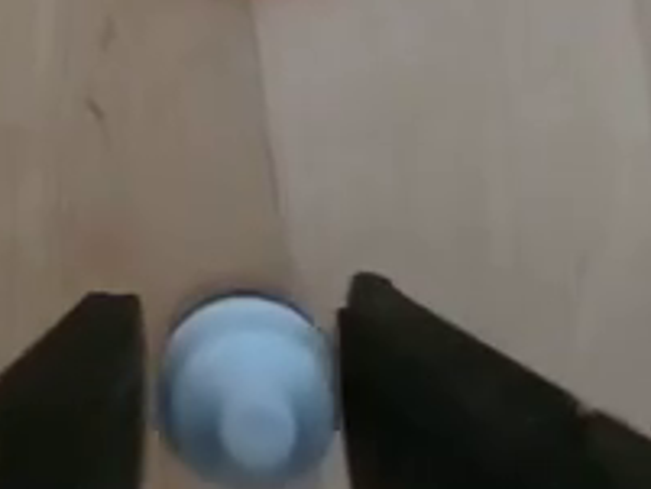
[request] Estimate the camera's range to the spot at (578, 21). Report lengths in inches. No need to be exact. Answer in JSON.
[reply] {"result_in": 5}
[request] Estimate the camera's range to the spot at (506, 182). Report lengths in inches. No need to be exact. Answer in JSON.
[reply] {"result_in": 5}
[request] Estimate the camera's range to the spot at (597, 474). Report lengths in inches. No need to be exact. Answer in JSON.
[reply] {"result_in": 3}
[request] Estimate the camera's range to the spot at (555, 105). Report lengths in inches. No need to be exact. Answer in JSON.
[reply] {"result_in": 5}
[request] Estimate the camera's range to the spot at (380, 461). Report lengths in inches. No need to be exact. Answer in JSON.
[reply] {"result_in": 4}
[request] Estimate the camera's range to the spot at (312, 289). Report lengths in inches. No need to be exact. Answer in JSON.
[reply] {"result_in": 5}
